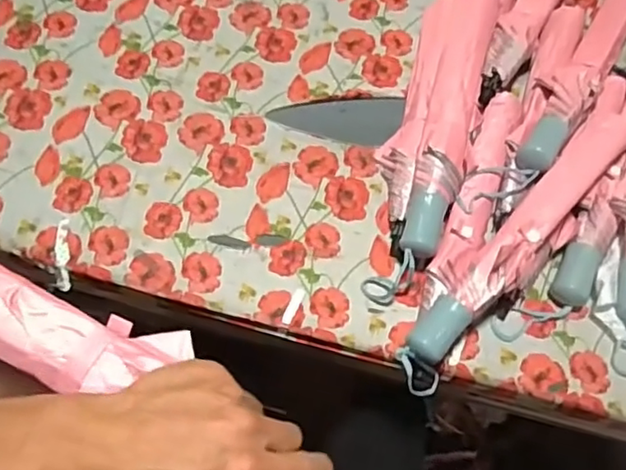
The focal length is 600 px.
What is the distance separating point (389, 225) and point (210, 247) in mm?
191

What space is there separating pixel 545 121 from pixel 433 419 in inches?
31.17

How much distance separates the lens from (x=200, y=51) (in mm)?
734

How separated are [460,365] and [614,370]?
0.529 ft

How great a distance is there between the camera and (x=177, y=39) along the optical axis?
73.9 centimetres

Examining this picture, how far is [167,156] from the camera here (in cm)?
67.1

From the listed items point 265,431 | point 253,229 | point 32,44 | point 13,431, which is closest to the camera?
point 13,431

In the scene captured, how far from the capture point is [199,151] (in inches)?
26.65

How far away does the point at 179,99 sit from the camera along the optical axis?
2.312 ft

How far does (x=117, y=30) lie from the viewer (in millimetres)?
743

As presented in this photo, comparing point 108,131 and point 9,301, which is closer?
point 9,301

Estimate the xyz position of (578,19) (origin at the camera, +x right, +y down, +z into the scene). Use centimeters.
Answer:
(33.5, -27.2, 75.1)

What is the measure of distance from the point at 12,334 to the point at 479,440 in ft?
3.497

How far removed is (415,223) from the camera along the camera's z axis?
0.600 meters

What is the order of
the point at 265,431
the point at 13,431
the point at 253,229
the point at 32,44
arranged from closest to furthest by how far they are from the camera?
the point at 13,431 → the point at 265,431 → the point at 253,229 → the point at 32,44

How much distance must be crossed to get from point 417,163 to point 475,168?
6.2 centimetres

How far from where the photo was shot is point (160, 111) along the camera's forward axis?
0.695 metres

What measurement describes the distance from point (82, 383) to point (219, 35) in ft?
1.643

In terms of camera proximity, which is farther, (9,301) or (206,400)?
(9,301)

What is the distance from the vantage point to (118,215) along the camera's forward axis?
637 millimetres

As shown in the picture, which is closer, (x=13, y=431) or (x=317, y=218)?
(x=13, y=431)

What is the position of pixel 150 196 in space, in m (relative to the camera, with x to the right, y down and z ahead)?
(-0.173, -0.041, 0.648)

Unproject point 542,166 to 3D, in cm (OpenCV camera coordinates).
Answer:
(24.1, -7.2, 62.8)
